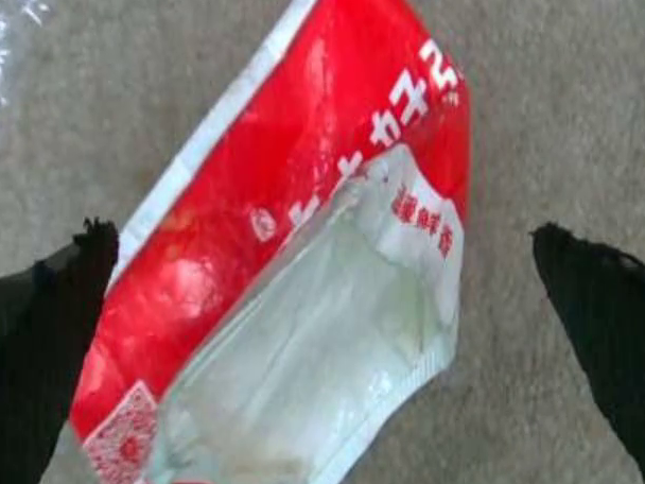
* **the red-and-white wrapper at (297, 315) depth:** 6.0 in.
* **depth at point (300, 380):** 6.1 in.
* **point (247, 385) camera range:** 6.0 in.
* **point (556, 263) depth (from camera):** 4.7 in.
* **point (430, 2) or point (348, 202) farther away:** Point (430, 2).
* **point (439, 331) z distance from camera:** 6.3 in.
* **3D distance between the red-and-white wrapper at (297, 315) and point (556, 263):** 2.7 in.
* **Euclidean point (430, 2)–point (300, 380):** 4.2 in.
